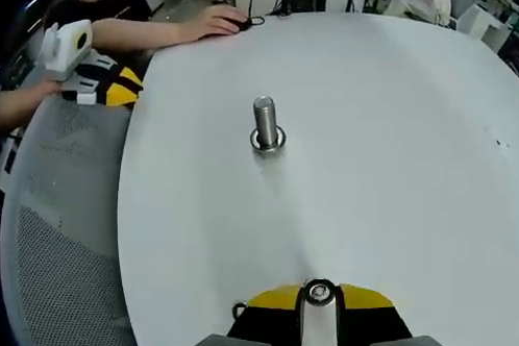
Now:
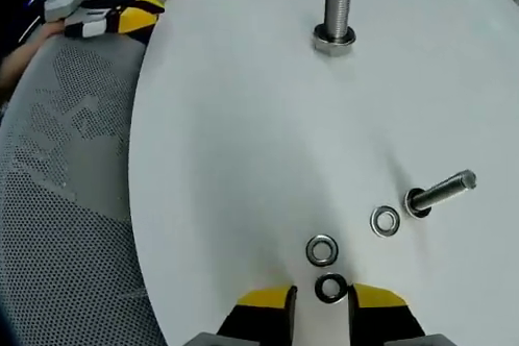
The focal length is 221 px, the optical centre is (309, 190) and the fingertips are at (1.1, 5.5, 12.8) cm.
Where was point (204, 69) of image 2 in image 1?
[170, 160]
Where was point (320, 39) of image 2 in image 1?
[255, 142]
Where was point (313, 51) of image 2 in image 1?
[252, 151]
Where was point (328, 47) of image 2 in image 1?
[262, 152]
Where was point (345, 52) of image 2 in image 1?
[277, 153]
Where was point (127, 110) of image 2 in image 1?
[115, 178]
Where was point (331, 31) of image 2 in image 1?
[264, 138]
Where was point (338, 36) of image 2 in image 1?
[269, 143]
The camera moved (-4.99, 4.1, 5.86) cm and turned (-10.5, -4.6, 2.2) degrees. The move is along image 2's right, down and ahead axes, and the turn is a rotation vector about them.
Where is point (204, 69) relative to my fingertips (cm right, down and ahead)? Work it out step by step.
Same point in image 1: (170, 160)
Lens distortion: too large to triangulate
Depth by eye ≈ 17.0 cm
Right of the camera ≈ -10.0 cm
Down from the camera ≈ -11.5 cm
Offset = (right, down, depth) − fingertips = (-10.0, -11.5, 17.0) − (1.1, 5.5, 12.8) = (-11.1, -17.0, 4.2) cm
Between the fingers? no
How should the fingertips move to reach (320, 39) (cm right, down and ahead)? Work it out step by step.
Same point in image 1: (255, 142)
Lens distortion: too large to triangulate
Depth by eye ≈ 15.3 cm
Right of the camera ≈ 0.9 cm
Down from the camera ≈ -12.6 cm
Offset = (right, down, depth) − fingertips = (0.9, -12.6, 15.3) − (1.1, 5.5, 12.8) = (-0.2, -18.1, 2.5) cm
Between the fingers? no
